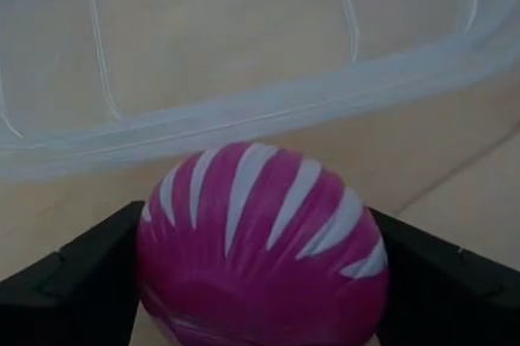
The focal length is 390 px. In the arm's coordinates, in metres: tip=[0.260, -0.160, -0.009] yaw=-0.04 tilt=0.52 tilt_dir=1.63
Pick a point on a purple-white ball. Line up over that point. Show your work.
Purple-white ball: pixel (261, 254)
Going straight down, the gripper lands at: (245, 224)
Gap right in the image ≈ 0.001 m
Gap up in the image ≈ -0.005 m
Image right, in the arm's axes = (cos(yaw), sin(yaw)) = (cos(-0.04), sin(-0.04)) = (0.999, -0.040)
Image up, in the arm's axes = (-sin(yaw), cos(yaw)) = (0.040, 0.999)
Move = gap right × image right + gap up × image up = 0.001 × (0.999, -0.040) + (-0.005) × (0.040, 0.999) = (0.001, -0.005) m
Goal = tip + move = (0.260, -0.160) + (0.001, -0.005) = (0.261, -0.165) m
Length of the move = √(0.001² + (-0.005)²) = 0.005 m
Lined up before the move (within 0.02 m)? 0.005 < 0.02, so yes
